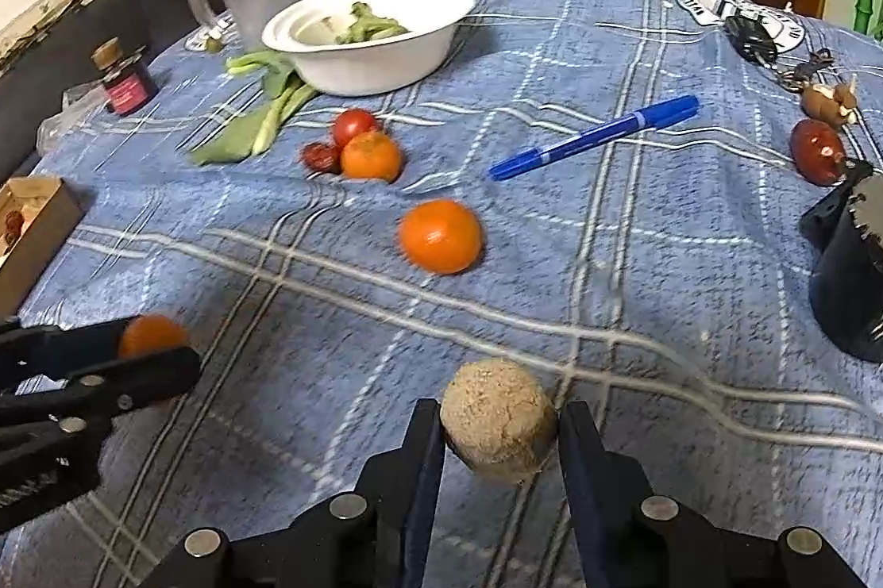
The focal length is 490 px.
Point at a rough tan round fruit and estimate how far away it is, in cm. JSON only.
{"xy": [497, 414], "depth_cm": 10.8}
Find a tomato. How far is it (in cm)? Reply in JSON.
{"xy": [356, 121], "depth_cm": 25.7}
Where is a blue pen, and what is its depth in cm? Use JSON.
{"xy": [673, 110], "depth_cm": 25.8}
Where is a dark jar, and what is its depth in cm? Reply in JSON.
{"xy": [127, 82], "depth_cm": 38.4}
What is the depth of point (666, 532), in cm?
7.0
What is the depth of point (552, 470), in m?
0.150
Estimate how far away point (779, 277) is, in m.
0.179
